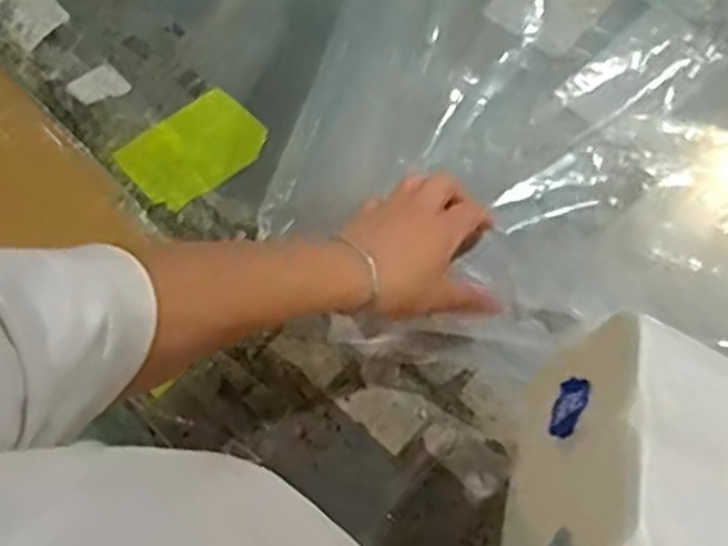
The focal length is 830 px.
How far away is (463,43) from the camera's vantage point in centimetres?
56.2

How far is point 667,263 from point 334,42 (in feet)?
0.913

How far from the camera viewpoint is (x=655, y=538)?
13.38 inches

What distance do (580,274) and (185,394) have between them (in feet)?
0.950

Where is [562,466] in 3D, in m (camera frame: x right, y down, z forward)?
(0.091, 0.091, 0.399)

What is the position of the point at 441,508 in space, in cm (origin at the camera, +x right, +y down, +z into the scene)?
(4.7, 15.1, 53.9)

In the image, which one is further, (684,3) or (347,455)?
(684,3)

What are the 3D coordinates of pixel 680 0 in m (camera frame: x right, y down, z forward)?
(0.247, -0.215, 0.674)

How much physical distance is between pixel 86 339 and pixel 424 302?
24.8 cm

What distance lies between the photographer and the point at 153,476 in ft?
0.892

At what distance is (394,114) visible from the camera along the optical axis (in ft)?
1.864

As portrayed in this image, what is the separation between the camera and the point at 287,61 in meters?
0.660

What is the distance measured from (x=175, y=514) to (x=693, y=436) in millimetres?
238

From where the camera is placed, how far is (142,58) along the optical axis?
2.170ft

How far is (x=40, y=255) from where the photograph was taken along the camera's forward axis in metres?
0.327

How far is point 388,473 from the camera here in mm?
546

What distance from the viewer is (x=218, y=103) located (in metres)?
0.647

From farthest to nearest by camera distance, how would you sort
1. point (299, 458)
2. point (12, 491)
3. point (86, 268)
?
point (299, 458), point (86, 268), point (12, 491)

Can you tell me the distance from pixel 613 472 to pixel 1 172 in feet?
1.643

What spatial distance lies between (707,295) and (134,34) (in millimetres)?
481

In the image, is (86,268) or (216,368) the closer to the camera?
(86,268)

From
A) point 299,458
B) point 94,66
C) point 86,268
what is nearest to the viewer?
point 86,268

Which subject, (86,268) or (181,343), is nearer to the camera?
(86,268)
